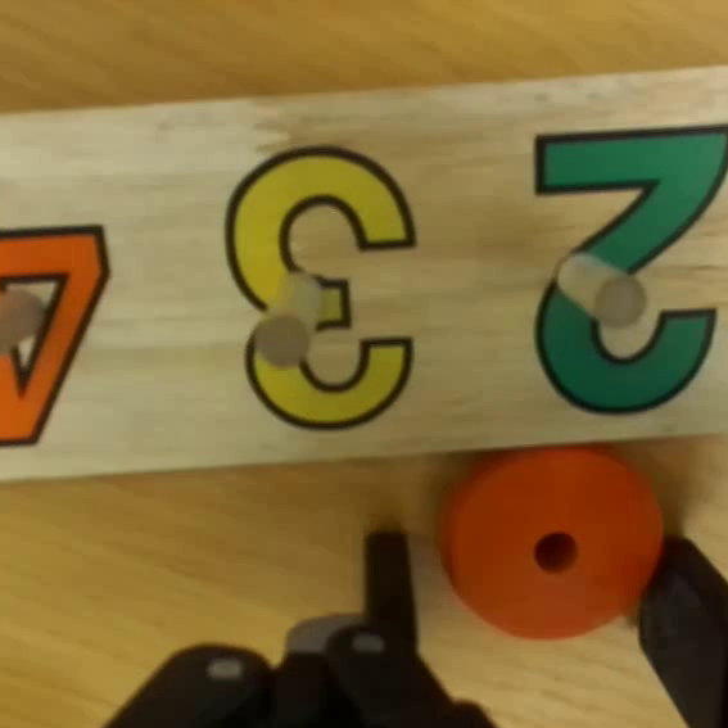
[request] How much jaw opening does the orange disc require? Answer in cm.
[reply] 3.7 centimetres.
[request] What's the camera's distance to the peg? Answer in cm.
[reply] 10.9 centimetres.
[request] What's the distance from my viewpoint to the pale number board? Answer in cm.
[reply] 13.8 centimetres.
